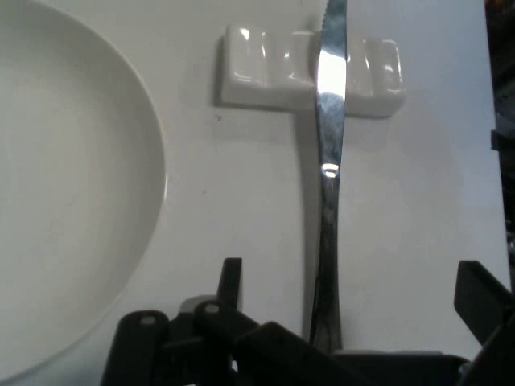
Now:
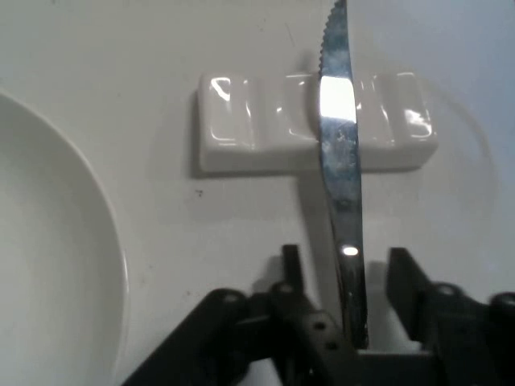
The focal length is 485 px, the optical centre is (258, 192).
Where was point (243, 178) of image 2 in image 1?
[253, 111]
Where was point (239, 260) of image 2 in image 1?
[245, 171]
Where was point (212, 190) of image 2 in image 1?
[228, 117]
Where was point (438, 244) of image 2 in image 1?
[397, 175]
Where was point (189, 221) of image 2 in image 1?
[209, 138]
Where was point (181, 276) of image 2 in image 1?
[201, 178]
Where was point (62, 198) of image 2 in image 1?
[117, 107]
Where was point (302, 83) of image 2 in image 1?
[306, 39]
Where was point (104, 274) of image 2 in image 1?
[148, 166]
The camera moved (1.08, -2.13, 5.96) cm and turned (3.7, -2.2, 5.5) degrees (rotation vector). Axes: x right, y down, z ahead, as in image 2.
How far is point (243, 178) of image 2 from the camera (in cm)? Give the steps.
Match in image 1: (253, 111)
Lens distortion: small
Without the rotation = (253, 111) rotated by (-3.7, 2.2, -5.5) degrees = (265, 143)
Disparity in y = 143 - 178 = -35 px
Pixels from centre = 143 - 192 = -49 px
Depth = (focal length * move down - pixels from centre * move ahead) / disparity = (485 * (-2.13) - (-49) * 5.96) / (-35) = (-1033.05 - (-292.04)) / (-35) = -741.01 / (-35) = 21.2 cm
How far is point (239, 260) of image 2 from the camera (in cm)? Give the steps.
Match in image 1: (245, 171)
Lens distortion: small
Without the rotation = (245, 171) rotated by (-3.7, 2.2, -5.5) degrees = (263, 203)
Disparity in y = 203 - 260 = -57 px
Pixels from centre = 203 - 192 = 11 px
Depth = (focal length * move down - pixels from centre * move ahead) / disparity = (485 * (-2.13) - 11 * 5.96) / (-57) = (-1033.05 - 65.56) / (-57) = -1098.61 / (-57) = 19.3 cm
